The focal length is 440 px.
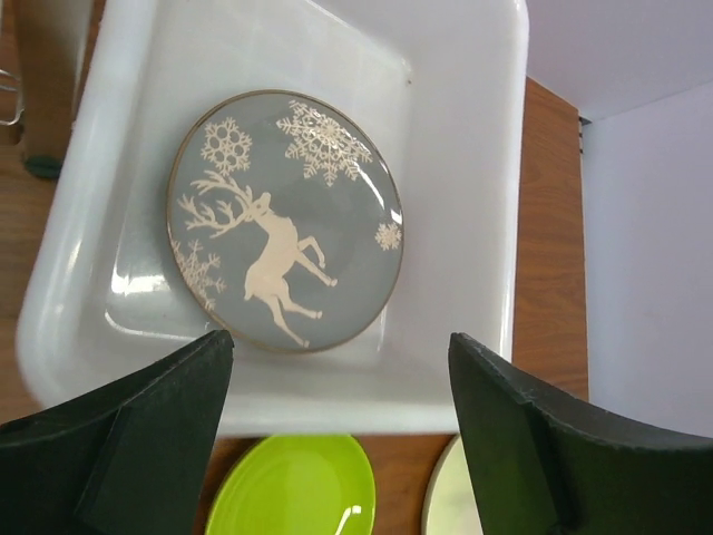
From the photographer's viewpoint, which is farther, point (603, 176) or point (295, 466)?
point (603, 176)

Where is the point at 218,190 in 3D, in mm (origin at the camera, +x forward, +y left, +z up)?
(335, 112, 63)

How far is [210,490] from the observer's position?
315 millimetres

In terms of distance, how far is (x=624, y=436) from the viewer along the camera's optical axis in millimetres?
65

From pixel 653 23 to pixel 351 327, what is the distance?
0.511 m

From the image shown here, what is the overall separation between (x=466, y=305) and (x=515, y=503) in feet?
0.922

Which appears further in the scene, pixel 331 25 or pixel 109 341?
pixel 331 25

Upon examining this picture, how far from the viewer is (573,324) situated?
647 mm

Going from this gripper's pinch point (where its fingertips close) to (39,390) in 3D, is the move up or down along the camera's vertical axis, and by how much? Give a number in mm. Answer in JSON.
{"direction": "down", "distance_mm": 21}

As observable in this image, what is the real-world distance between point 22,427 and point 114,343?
0.236 meters

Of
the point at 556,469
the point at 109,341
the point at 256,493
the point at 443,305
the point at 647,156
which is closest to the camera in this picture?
the point at 556,469

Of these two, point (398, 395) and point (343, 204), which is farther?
point (343, 204)

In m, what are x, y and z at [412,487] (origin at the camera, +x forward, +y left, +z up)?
(0.434, -0.049, -0.218)

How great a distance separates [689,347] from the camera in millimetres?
627

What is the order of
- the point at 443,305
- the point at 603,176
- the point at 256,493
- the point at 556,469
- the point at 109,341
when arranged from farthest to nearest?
the point at 603,176
the point at 443,305
the point at 256,493
the point at 109,341
the point at 556,469

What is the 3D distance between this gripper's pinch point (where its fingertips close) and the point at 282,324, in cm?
22.0

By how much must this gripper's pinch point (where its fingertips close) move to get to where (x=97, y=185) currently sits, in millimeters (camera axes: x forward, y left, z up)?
(32, 104, 60)

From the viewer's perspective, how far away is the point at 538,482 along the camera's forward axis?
76 mm

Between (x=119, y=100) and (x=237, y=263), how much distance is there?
167mm

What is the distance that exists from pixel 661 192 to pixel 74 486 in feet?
2.667

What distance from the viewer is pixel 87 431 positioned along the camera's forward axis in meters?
0.071

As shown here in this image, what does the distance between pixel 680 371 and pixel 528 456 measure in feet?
2.337

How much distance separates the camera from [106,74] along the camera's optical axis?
0.185 m

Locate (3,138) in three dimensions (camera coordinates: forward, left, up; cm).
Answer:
(26.0, 21.8, 8.0)

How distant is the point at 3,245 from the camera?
256 millimetres

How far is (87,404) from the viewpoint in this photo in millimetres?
85

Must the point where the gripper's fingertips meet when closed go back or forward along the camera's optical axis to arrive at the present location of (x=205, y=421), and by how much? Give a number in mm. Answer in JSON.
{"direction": "back", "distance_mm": 26}
